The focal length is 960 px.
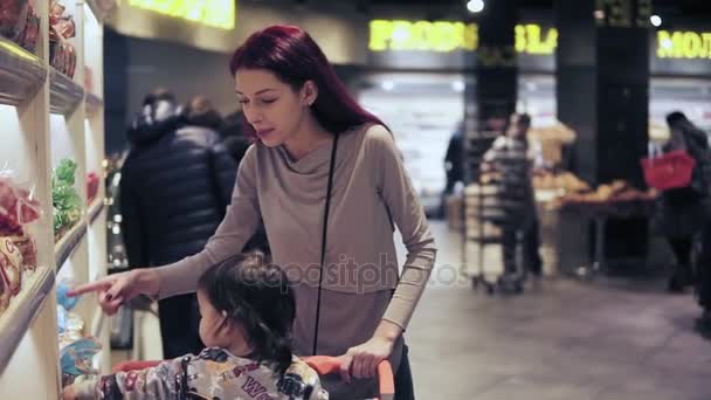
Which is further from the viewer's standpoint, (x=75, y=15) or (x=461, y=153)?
(x=461, y=153)

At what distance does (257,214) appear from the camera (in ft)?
7.61

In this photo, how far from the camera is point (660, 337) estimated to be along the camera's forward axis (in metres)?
6.56

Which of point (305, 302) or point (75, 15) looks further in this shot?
point (75, 15)

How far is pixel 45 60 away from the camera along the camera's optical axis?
1.78 metres

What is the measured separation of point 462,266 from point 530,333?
273cm

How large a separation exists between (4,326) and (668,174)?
733 cm

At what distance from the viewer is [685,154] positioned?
26.3ft

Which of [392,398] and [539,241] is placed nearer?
[392,398]

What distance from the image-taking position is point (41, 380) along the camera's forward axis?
1770 millimetres

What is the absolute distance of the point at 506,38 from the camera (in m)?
11.2

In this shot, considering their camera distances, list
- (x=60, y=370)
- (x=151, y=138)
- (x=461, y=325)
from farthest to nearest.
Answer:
(x=461, y=325) > (x=151, y=138) > (x=60, y=370)

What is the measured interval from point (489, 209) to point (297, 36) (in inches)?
263

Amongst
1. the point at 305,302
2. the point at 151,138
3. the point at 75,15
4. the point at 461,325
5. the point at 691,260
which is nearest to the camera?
the point at 305,302

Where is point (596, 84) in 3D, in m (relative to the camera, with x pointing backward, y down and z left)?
(-9.95, -1.19, -2.49)

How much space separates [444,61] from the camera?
1386 cm

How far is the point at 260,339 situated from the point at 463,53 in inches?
471

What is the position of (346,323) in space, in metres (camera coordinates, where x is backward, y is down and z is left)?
(-2.17, 0.28, 0.02)

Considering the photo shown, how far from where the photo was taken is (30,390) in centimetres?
174

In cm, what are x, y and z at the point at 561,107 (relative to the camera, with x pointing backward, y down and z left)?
(-1077, -104, -231)

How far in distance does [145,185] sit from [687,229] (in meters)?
5.44

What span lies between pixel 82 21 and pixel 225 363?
5.17ft

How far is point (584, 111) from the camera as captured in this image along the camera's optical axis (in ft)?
33.4
